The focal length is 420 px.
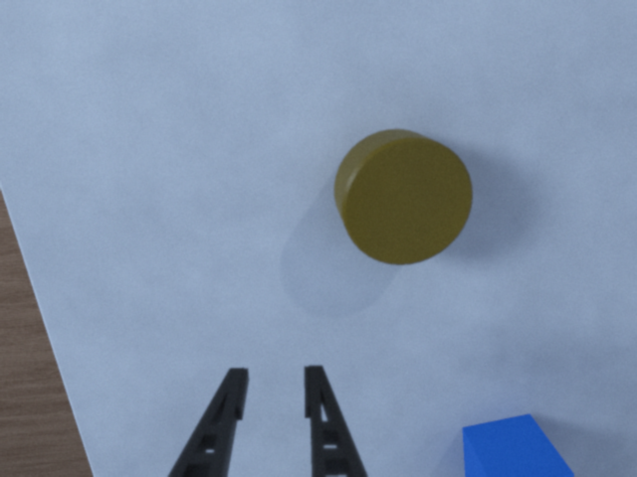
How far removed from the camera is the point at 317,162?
174 mm

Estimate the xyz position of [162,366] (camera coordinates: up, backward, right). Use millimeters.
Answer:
(-63, -205, -76)

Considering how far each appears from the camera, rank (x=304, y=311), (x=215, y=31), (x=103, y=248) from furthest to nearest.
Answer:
(x=304, y=311), (x=103, y=248), (x=215, y=31)

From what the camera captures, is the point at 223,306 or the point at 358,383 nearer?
the point at 223,306

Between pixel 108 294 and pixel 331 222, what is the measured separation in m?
0.105

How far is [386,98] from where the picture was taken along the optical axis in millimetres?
167

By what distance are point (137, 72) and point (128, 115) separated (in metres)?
0.017

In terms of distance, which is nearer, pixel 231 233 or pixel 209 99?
pixel 209 99

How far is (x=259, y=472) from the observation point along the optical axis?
237 millimetres

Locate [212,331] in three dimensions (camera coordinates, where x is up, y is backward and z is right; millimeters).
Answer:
(-44, -200, -51)

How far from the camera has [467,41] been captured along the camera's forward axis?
0.162 m

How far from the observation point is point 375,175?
0.151 metres

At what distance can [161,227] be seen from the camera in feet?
0.586

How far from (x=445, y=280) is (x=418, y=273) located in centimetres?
1.4

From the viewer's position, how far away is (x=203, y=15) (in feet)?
0.495

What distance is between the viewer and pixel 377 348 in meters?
0.212

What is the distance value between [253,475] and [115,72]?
0.216 meters
